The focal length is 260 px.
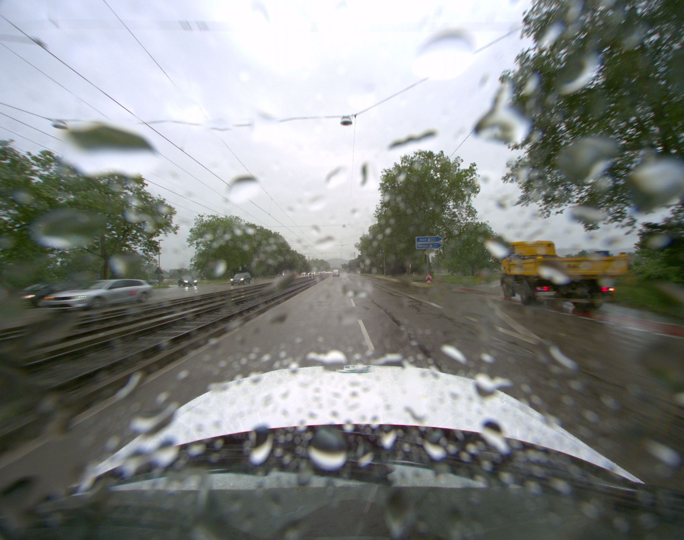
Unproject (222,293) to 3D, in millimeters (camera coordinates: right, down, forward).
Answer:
(-9807, 1921, 20113)

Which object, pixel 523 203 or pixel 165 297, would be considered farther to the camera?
pixel 523 203

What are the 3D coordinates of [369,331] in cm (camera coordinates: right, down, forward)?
(57, 156, 642)

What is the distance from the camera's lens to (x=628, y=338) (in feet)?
18.4

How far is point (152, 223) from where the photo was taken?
27.3 metres

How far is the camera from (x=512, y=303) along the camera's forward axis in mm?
11257

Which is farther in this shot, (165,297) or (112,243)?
(112,243)

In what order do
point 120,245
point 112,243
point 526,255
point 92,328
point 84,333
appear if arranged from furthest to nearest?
point 120,245 > point 112,243 > point 526,255 > point 92,328 > point 84,333

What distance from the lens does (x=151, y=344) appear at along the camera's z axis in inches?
245

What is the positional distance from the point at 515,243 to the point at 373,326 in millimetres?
10817

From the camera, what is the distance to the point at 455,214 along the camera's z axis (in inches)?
1342

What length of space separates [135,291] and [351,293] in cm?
1248

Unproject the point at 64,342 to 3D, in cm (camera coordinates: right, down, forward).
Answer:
(-717, 186, 650)

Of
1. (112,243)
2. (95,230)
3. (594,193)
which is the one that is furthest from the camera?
(112,243)

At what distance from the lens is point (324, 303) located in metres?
12.0

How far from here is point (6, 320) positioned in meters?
10.6

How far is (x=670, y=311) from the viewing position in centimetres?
887

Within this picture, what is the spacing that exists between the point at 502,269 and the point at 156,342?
54.3 feet

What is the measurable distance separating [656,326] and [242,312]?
12784mm

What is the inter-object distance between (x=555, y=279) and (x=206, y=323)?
12507mm

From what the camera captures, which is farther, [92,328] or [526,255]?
[526,255]

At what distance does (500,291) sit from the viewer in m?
17.4

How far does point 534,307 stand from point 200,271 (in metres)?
56.2
